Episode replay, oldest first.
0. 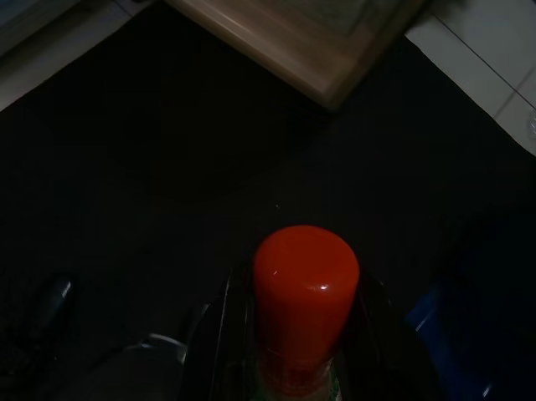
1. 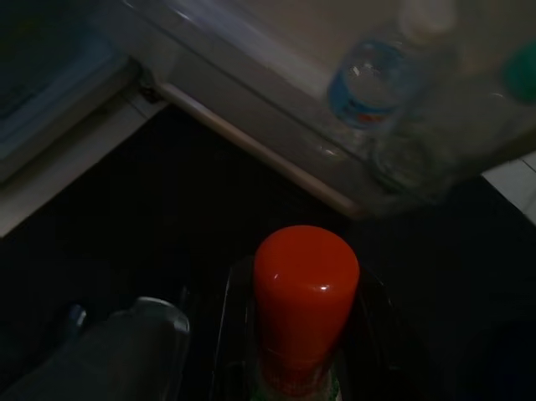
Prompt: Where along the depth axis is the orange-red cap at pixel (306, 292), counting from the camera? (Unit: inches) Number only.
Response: 3

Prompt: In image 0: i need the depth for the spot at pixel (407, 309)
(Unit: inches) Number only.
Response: 24

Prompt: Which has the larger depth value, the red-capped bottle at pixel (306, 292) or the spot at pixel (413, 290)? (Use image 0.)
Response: spot at pixel (413, 290)

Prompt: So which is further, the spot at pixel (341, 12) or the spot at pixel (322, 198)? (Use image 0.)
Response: spot at pixel (322, 198)

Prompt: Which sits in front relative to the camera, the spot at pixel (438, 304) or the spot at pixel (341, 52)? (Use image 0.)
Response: spot at pixel (341, 52)

